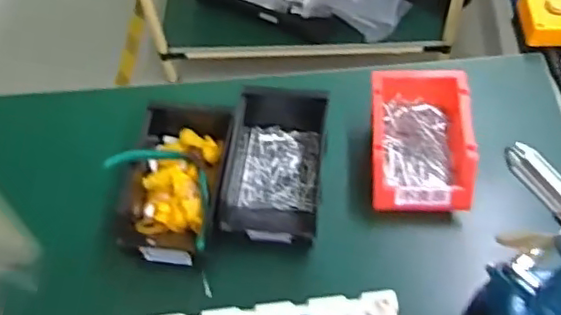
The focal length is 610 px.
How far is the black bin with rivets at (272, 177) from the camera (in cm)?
69.5
